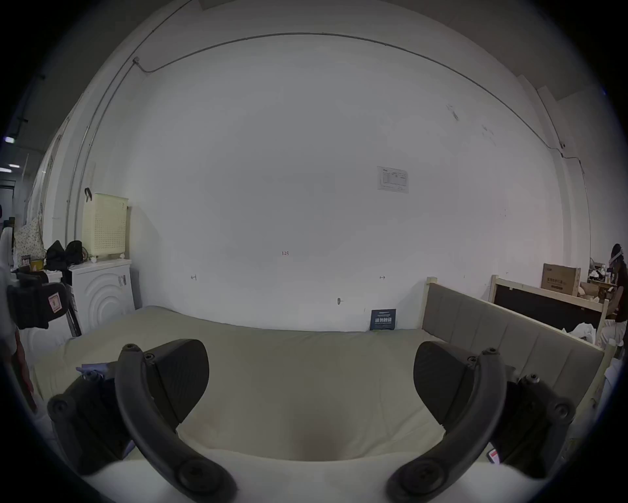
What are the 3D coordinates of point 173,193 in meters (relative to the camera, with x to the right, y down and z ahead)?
(-1.022, -0.425, 1.057)

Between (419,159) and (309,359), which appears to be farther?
(419,159)

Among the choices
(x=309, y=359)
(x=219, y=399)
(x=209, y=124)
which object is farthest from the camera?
(x=209, y=124)

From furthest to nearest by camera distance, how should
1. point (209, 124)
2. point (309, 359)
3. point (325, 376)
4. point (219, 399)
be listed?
1. point (209, 124)
2. point (309, 359)
3. point (325, 376)
4. point (219, 399)

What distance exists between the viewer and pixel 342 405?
47.5cm

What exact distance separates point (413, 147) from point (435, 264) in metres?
0.840

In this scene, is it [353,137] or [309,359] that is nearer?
[309,359]

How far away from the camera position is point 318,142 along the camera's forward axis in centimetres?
105.5

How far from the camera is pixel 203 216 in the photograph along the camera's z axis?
107.3 cm

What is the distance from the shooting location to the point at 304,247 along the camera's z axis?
1.094m

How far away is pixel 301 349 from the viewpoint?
851 millimetres

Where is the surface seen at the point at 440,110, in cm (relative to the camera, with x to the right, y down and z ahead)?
(106.4, -118.8, 102.2)

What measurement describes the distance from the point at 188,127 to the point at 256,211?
0.975 metres

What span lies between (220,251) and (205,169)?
23.02 inches

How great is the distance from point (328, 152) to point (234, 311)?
117.6cm

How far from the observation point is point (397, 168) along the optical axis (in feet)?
3.517

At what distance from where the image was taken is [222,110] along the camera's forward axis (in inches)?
40.42

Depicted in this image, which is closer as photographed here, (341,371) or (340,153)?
(341,371)

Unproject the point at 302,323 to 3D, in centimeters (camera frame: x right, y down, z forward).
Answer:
(-7.4, 45.1, 111.3)

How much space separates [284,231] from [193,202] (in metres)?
0.684

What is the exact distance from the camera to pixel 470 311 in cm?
64.6

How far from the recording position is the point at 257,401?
0.468m

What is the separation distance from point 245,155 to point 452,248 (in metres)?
1.570
